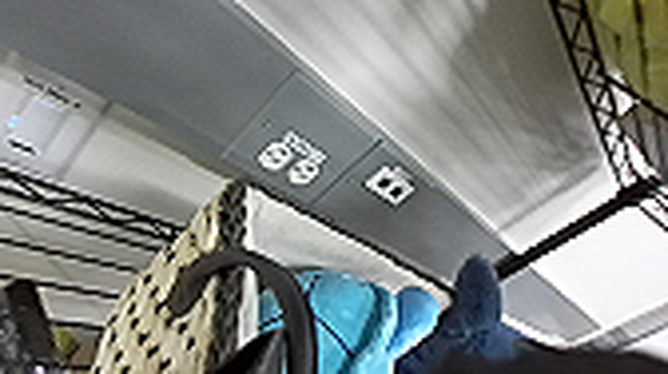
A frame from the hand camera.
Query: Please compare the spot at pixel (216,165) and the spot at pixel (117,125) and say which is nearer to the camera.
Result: spot at pixel (117,125)
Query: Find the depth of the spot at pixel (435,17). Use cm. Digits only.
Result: 37.8
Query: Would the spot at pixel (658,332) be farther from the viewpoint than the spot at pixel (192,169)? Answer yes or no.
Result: yes
